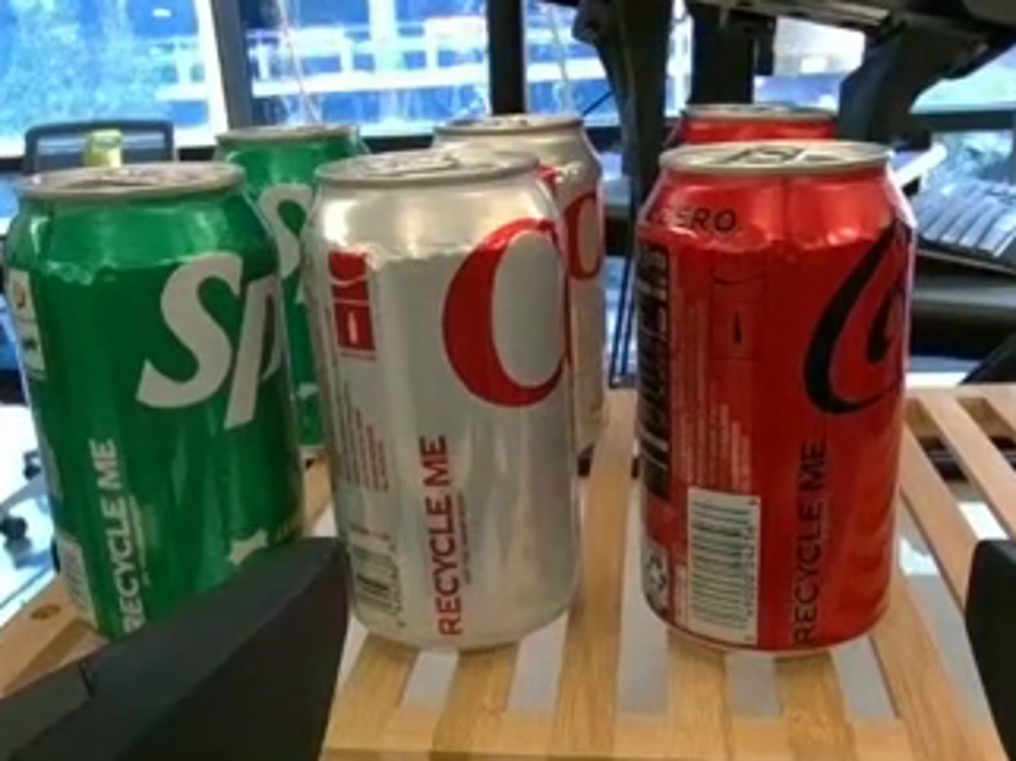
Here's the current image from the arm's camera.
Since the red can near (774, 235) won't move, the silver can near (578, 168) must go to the right in the image to meet it.
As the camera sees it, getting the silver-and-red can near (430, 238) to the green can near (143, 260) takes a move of 66 mm to the left, 4 mm down and 6 mm forward.
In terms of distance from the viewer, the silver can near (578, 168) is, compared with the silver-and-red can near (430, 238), farther.
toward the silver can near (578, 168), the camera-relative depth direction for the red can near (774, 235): farther
